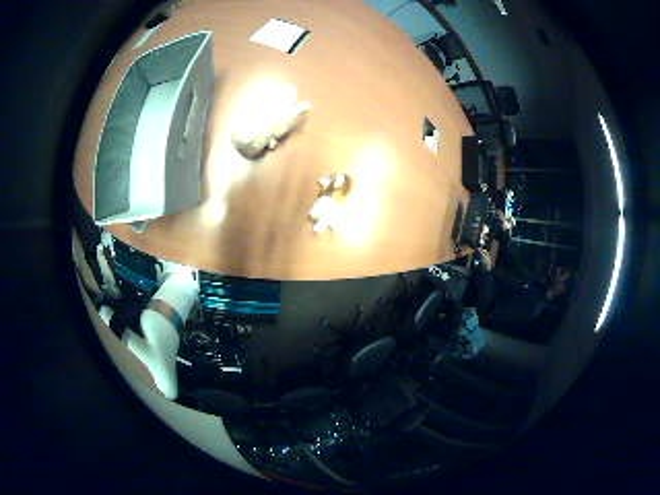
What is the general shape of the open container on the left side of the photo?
Rectangular box shape
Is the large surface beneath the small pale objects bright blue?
No, the large surface is orange-brown rather than bright blue.
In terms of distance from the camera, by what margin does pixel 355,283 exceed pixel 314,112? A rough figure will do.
112 centimeters
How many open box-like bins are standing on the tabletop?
There is one open box-like bin on the tabletop.
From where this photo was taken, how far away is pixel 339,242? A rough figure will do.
46 centimeters
